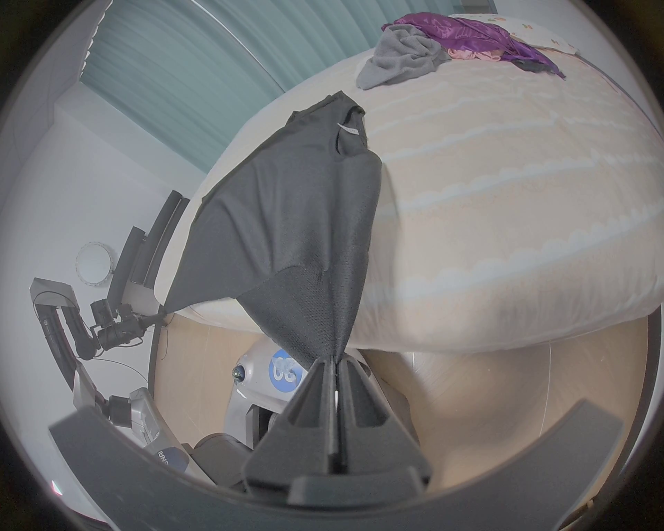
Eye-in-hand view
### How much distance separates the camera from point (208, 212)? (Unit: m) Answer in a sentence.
Point (208, 212) is at a depth of 0.410 m.

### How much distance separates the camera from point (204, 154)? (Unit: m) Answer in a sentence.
Point (204, 154) is at a depth of 1.739 m.

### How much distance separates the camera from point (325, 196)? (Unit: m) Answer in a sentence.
Point (325, 196) is at a depth of 0.194 m.

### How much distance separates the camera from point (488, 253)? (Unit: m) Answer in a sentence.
Point (488, 253) is at a depth of 0.102 m.

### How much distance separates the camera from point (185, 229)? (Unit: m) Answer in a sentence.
Point (185, 229) is at a depth of 0.592 m.

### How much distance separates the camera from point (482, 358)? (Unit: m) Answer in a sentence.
Point (482, 358) is at a depth of 0.344 m.

